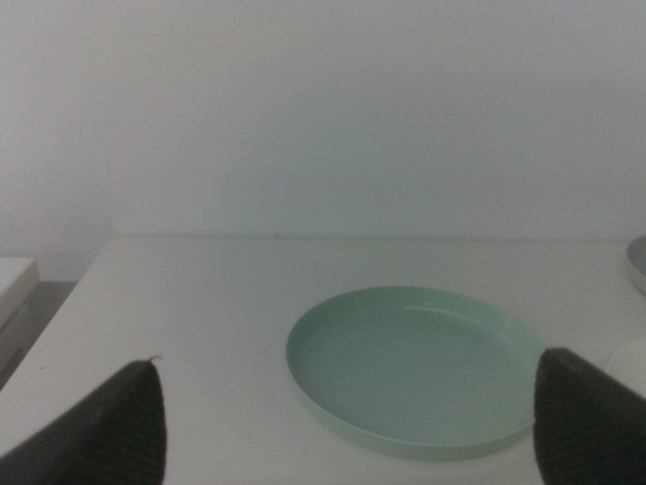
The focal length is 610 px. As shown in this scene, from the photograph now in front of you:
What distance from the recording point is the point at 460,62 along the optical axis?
57.2cm

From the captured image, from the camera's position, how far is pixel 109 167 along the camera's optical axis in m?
0.615

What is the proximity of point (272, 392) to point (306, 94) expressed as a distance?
11.68 inches

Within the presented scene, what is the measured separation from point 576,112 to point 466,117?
107 mm

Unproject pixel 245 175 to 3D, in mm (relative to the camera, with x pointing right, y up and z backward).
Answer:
(-78, 68, -619)

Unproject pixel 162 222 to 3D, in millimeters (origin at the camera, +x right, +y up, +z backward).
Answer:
(-169, 20, -642)

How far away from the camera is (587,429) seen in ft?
0.315

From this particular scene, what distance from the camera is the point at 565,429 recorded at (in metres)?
0.104

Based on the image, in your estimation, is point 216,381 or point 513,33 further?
point 513,33

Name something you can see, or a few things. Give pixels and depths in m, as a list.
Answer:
- mint green bowl [417, 364]: 0.443 m

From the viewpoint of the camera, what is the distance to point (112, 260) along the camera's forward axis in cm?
59.7

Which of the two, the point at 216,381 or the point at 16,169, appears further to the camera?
the point at 16,169

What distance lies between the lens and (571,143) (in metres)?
0.607

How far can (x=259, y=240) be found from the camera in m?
0.643

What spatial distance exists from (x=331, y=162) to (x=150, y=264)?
20.4cm

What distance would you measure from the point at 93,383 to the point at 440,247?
0.361 m

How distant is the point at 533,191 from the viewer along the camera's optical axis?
0.629 meters

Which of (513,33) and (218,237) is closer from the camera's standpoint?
(513,33)
